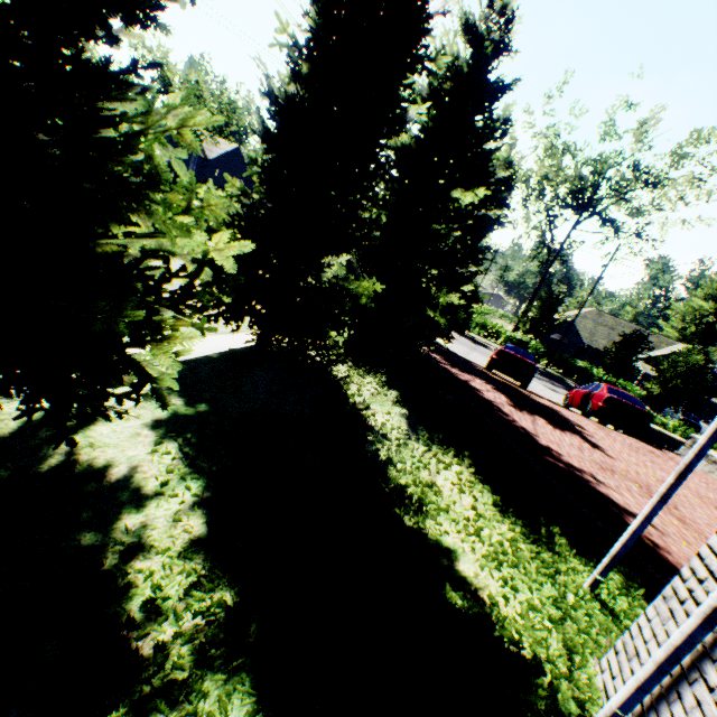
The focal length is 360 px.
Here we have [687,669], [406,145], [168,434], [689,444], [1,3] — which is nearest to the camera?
[687,669]

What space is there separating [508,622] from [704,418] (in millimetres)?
51586

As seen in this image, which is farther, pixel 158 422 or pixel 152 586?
pixel 158 422

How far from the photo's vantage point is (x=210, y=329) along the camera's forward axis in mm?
3834

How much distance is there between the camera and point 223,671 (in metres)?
2.60

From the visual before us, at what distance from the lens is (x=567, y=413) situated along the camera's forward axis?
12.1 m

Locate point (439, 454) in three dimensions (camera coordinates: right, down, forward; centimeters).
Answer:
(147, 173, 647)

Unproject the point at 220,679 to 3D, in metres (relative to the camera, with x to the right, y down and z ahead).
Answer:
(-0.98, 2.27, 2.54)

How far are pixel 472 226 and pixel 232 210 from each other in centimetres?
1265

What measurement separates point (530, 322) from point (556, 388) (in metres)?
7.89

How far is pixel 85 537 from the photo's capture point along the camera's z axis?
3.28 m

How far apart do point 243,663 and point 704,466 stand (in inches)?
619

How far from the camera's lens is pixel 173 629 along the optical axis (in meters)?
2.78

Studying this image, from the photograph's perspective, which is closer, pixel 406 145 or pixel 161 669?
pixel 161 669

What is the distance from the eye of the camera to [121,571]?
3.08 m

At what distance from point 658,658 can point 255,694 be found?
287 cm

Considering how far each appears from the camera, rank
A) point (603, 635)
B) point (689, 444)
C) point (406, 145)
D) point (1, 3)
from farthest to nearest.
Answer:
point (689, 444) → point (406, 145) → point (603, 635) → point (1, 3)

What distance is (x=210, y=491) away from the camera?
415cm

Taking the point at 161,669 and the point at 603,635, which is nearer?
the point at 161,669

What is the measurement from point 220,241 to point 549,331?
114 ft

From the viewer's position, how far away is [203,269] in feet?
11.8

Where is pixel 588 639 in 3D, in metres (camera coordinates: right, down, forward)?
(2.25, 2.74, 3.50)

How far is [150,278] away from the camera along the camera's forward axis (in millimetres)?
3391
